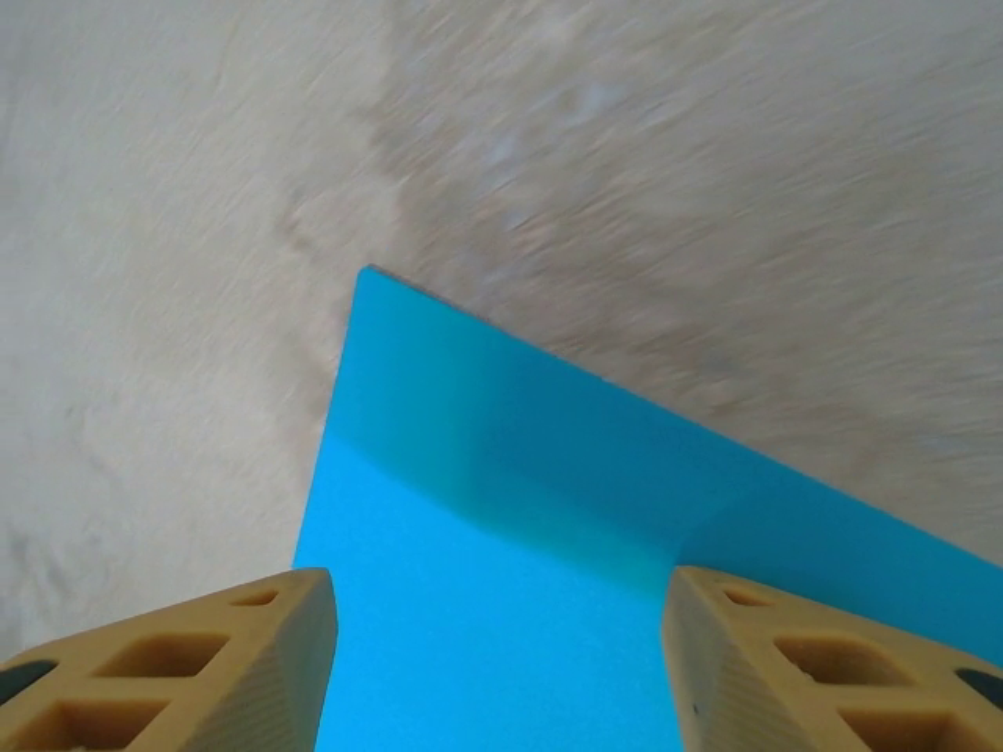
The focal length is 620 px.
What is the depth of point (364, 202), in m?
0.104
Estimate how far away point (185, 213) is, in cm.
12.5
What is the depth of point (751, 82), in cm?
7.5
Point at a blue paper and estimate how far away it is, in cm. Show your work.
Location: (506, 508)
Edge pixels: (307, 510), (878, 510)
Apparent span = 878 - 307 = 571 px
Actual span ≈ 9.9 cm
Distance = focal length · actual span / apparent span = 620 · 9.9 / 571 = 10.7 cm
